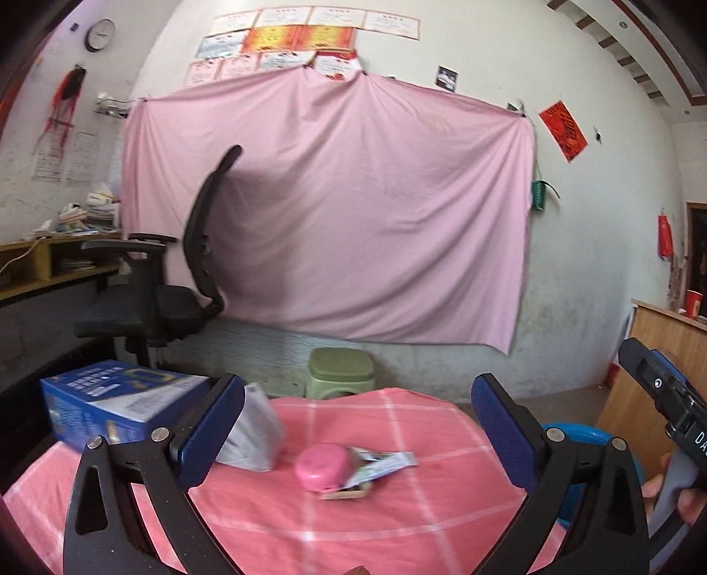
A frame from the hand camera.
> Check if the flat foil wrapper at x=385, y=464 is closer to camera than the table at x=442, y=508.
No.
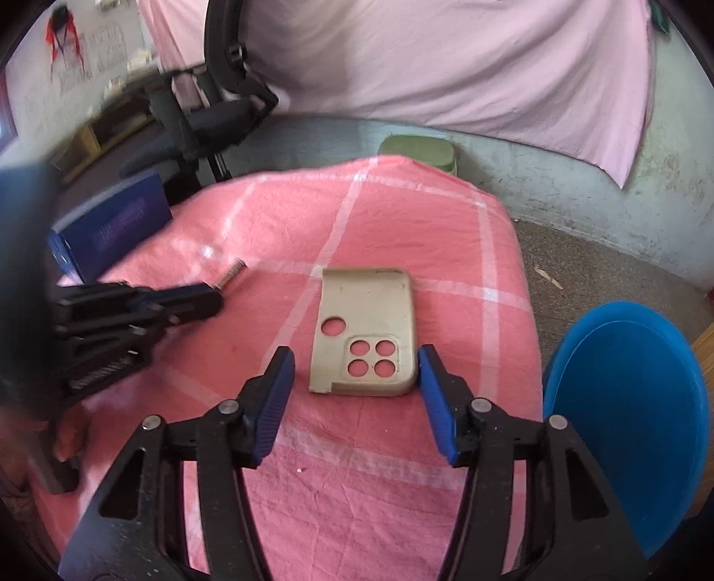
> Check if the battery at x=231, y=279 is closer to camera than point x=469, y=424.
No.
